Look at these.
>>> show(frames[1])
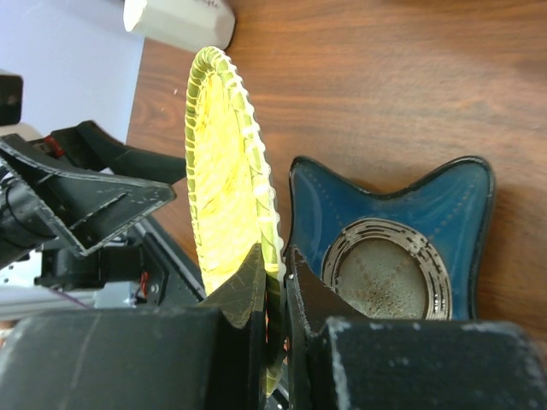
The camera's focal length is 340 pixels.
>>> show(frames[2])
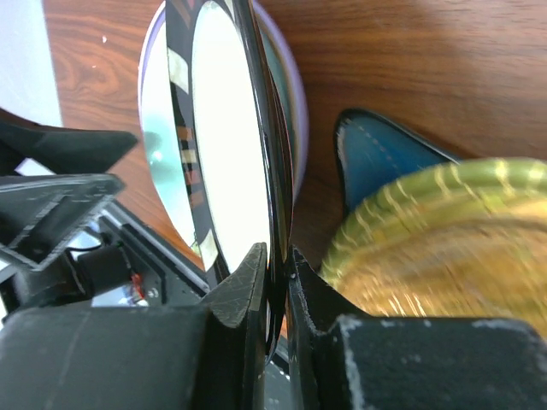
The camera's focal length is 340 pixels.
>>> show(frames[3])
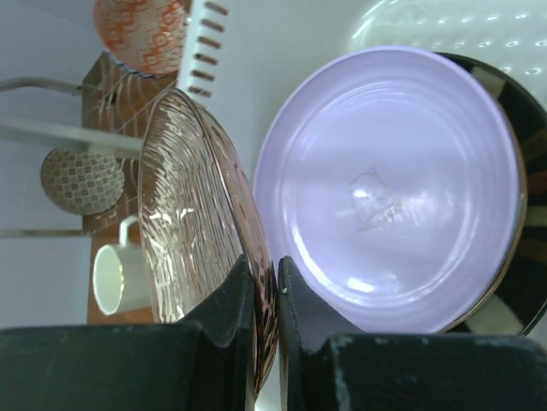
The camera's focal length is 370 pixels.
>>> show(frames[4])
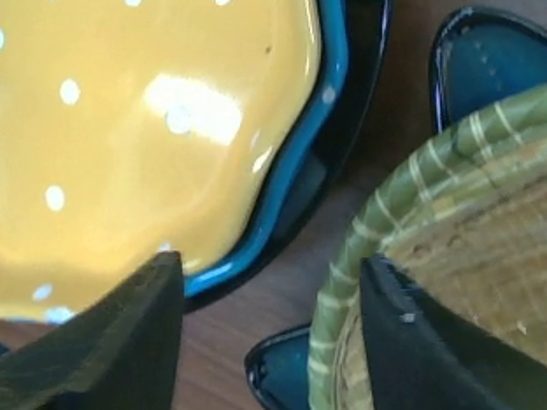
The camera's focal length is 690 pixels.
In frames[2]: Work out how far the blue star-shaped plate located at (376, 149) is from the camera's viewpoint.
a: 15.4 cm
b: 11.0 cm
a
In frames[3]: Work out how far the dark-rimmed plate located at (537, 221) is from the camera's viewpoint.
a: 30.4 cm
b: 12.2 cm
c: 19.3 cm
c
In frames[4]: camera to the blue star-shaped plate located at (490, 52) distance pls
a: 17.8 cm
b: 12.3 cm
a
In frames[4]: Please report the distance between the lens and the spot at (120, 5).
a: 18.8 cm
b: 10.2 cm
a
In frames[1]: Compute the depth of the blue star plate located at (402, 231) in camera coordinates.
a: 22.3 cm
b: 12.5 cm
a
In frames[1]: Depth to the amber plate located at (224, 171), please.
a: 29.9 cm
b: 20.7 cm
b
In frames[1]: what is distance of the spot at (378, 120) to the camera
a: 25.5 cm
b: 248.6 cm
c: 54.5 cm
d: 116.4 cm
a
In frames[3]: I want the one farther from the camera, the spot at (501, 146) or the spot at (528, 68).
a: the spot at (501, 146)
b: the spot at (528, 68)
b
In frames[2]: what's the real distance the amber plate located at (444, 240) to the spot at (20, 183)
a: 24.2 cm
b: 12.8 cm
a
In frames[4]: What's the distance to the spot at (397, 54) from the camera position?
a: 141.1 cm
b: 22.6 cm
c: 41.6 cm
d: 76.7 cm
b
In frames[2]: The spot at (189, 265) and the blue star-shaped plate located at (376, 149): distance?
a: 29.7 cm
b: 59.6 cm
a
